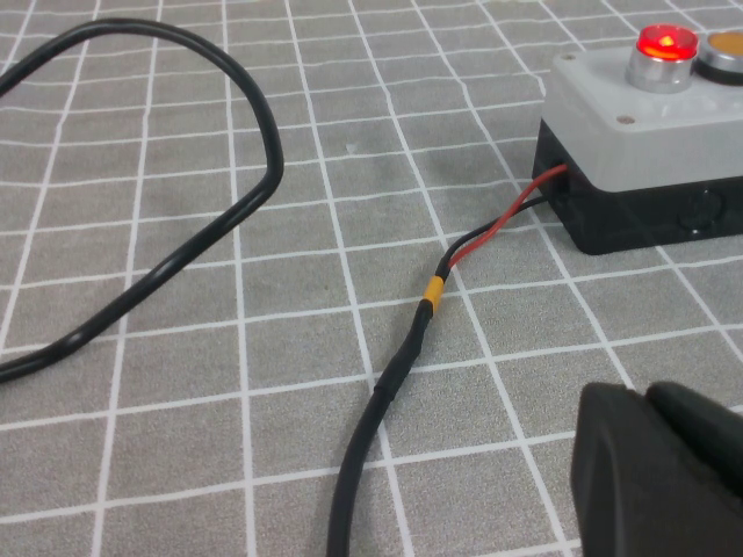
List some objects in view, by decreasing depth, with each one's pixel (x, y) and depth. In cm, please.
- black cable: [442, 270]; 30.6 cm
- black cable: [398, 368]; 27.0 cm
- black cable: [185, 254]; 26.7 cm

